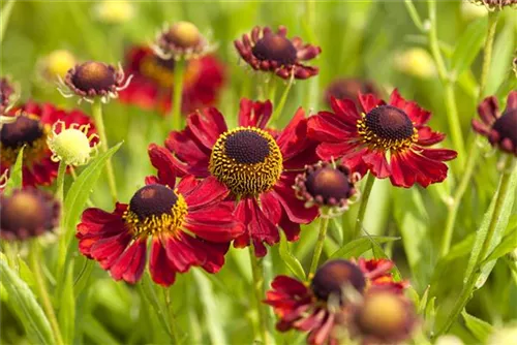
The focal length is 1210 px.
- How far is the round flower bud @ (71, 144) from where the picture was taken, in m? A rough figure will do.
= 0.35
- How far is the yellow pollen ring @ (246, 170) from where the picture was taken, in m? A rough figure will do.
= 0.36
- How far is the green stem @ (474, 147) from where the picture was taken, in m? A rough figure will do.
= 0.40
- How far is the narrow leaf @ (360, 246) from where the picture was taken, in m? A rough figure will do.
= 0.35
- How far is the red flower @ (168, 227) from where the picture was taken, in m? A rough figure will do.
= 0.35
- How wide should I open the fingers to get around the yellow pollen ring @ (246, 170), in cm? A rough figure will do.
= 2
